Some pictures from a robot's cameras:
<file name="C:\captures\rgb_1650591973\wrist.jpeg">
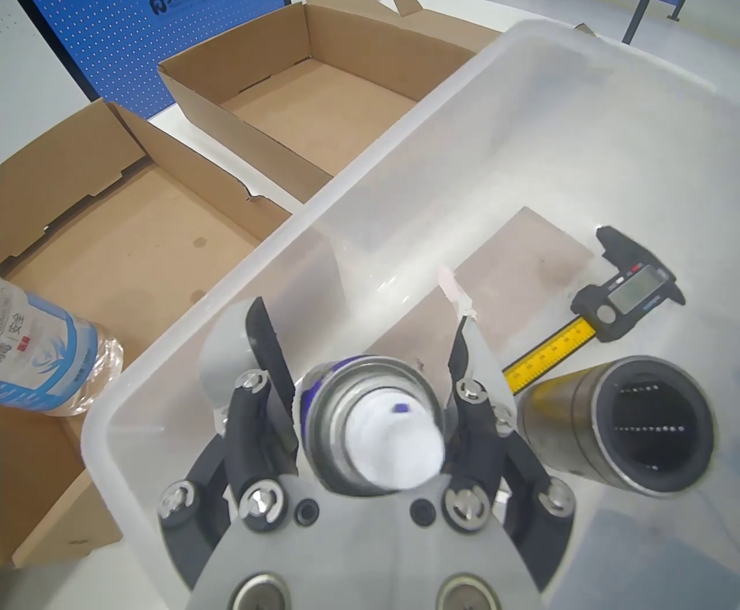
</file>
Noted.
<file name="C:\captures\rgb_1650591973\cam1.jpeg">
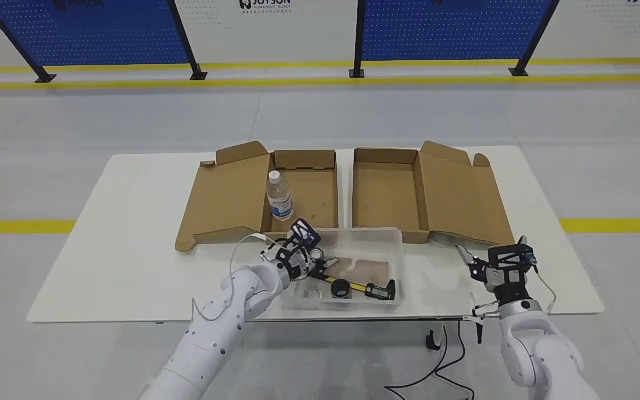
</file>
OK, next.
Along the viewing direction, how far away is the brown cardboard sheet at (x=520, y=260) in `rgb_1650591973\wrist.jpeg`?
About 0.221 m.
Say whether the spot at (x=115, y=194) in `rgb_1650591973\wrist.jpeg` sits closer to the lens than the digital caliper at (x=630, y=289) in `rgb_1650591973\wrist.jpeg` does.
nope
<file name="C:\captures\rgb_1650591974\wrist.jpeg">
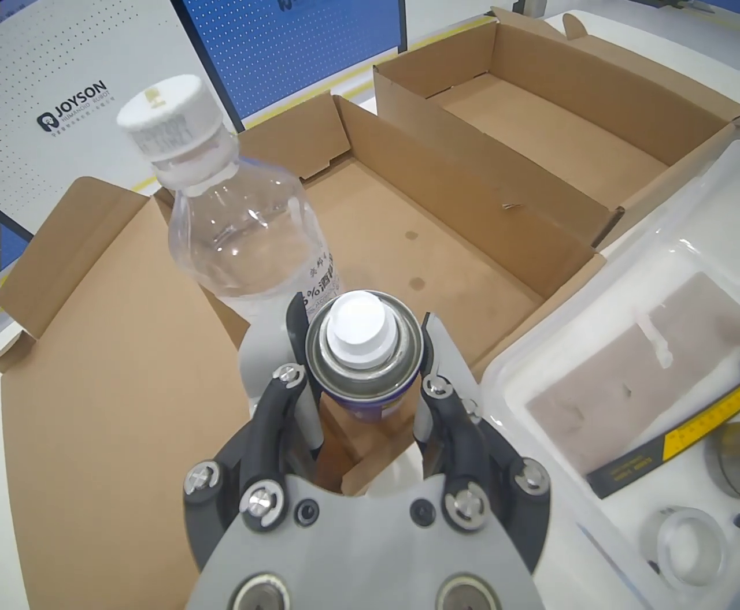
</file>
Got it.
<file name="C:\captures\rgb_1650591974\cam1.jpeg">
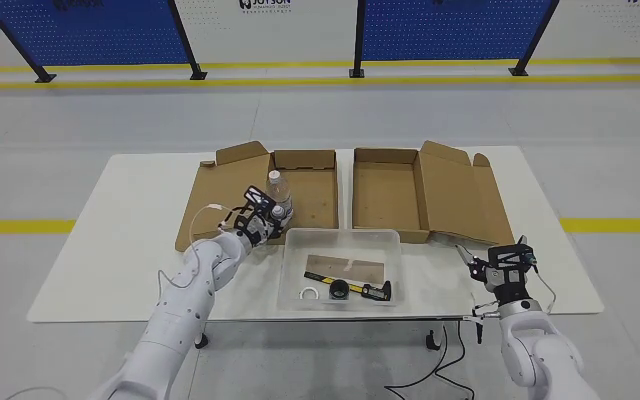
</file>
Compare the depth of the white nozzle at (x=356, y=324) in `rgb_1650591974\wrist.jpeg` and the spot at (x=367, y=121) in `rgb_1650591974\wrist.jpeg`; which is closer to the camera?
Going with the white nozzle at (x=356, y=324) in `rgb_1650591974\wrist.jpeg`.
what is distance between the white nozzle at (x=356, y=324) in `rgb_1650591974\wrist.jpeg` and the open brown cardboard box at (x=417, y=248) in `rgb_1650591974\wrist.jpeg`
About 0.191 m, straight-line.
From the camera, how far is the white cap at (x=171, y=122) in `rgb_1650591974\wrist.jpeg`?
Somewhere near 0.074 m.
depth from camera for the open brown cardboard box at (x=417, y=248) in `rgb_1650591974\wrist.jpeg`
It's about 0.267 m away.
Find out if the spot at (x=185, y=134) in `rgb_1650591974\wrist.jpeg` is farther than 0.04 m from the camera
yep
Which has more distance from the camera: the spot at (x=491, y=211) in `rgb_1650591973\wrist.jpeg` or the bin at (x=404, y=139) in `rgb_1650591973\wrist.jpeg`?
I think the spot at (x=491, y=211) in `rgb_1650591973\wrist.jpeg`.
